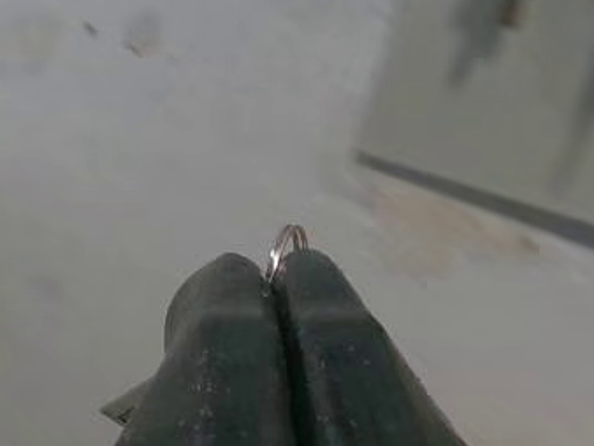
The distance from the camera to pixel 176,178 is 17 in.
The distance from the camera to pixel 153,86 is 16 in.
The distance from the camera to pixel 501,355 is 14 in.
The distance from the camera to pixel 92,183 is 18 in.
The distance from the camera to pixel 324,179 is 15 in.
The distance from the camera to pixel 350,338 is 3 in.
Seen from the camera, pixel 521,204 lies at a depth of 13 in.
